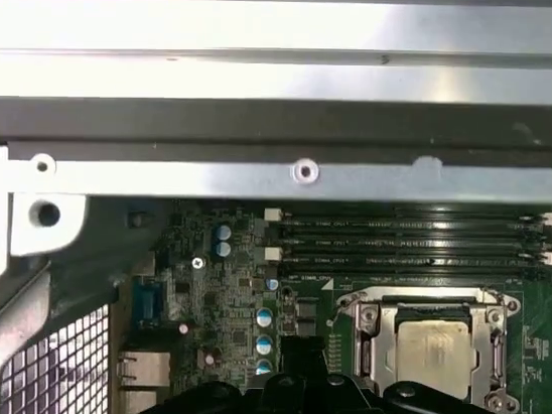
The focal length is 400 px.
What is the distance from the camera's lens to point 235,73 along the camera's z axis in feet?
0.808

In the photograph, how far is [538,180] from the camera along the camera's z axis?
75 mm

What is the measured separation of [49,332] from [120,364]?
2.57 inches

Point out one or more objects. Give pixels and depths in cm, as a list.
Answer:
- motherboard (218, 305): 22.3 cm

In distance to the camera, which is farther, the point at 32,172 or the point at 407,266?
the point at 407,266

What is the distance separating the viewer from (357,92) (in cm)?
24.7

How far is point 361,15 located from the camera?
0.809ft

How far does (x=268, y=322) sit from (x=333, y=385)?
10.2cm

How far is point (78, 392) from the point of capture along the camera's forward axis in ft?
0.522

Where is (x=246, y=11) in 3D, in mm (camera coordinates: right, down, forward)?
(-19, -122, 246)

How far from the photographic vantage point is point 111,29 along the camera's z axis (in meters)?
0.244

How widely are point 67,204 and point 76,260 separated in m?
0.034

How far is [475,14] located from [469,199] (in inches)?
8.92

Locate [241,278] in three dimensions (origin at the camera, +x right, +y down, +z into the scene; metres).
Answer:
(-0.019, 0.040, 0.223)

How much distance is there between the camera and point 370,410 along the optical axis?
0.096m

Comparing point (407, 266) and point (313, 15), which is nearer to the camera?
point (407, 266)

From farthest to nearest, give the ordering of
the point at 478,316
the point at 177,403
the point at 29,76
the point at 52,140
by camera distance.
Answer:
the point at 29,76
the point at 478,316
the point at 177,403
the point at 52,140

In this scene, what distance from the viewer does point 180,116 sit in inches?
2.93
